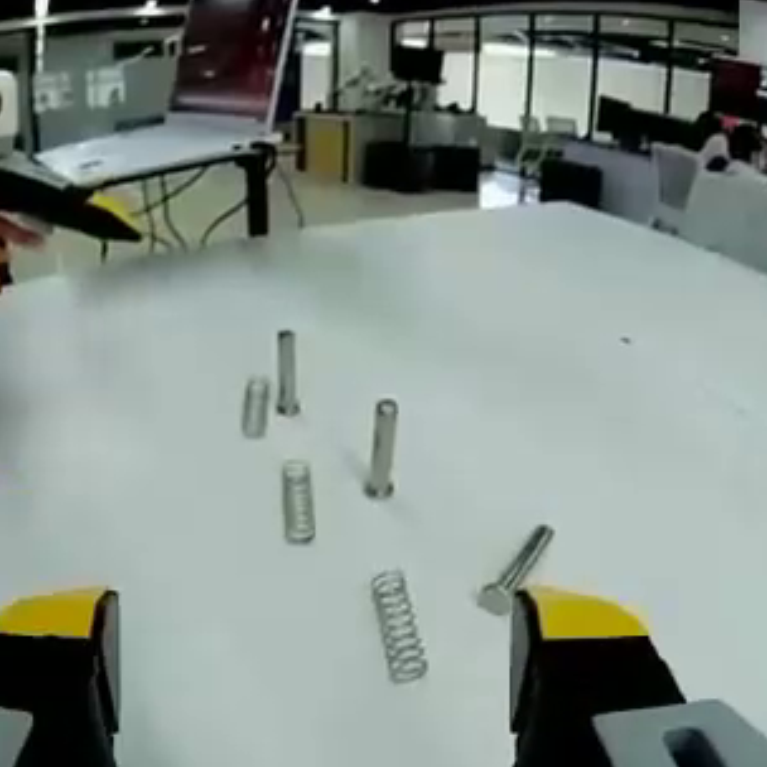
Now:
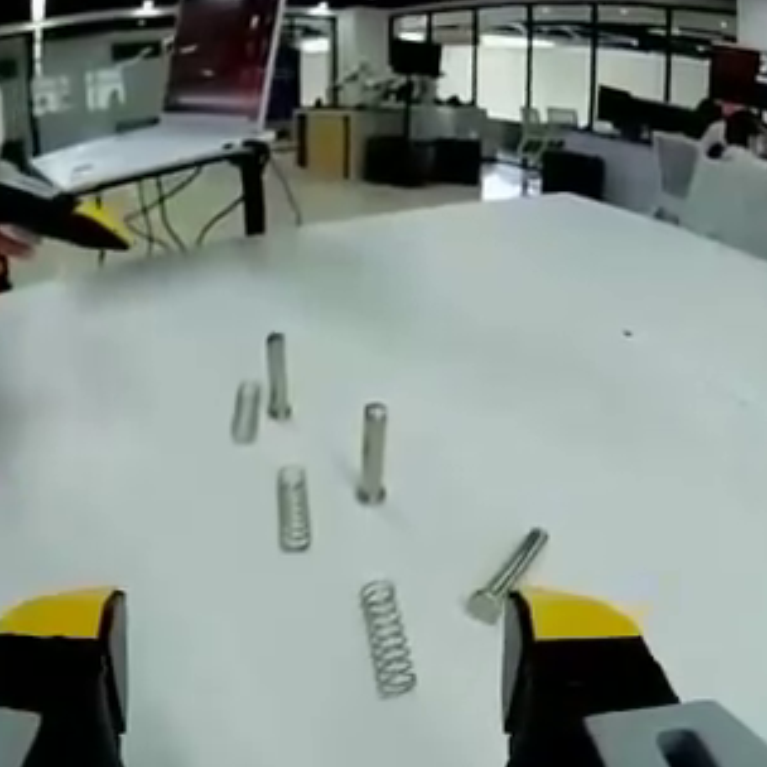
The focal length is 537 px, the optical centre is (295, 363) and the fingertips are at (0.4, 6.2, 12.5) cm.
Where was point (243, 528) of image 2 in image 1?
[248, 522]
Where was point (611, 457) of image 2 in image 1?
[611, 461]
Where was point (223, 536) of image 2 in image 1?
[232, 527]
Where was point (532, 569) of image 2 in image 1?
[539, 566]
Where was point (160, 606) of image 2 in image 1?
[158, 603]
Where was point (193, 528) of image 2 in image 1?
[202, 520]
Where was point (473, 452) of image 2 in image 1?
[477, 452]
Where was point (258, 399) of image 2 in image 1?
[267, 395]
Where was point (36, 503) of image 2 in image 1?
[42, 496]
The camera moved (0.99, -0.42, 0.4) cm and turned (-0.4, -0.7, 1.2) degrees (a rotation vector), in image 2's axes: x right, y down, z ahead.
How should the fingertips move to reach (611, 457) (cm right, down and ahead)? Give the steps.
Match in image 1: (611, 461)
Lens distortion: too large to triangulate
Depth by eye ≈ 29.7 cm
Right of the camera ≈ 20.2 cm
Down from the camera ≈ 6.1 cm
From the fingertips = (right, down, depth) − fingertips = (20.2, 6.1, 29.7) − (0.4, 6.2, 12.5) = (19.8, -0.1, 17.2) cm
Is that point where the fingertips would close? no
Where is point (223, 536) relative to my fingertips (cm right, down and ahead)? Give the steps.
Match in image 1: (232, 527)
Lens distortion: too large to triangulate
Depth by eye ≈ 26.5 cm
Right of the camera ≈ -3.7 cm
Down from the camera ≈ 8.9 cm
From the fingertips = (right, down, depth) − fingertips = (-3.7, 8.9, 26.5) − (0.4, 6.2, 12.5) = (-4.1, 2.7, 14.0) cm
Is that point where the fingertips would close? no
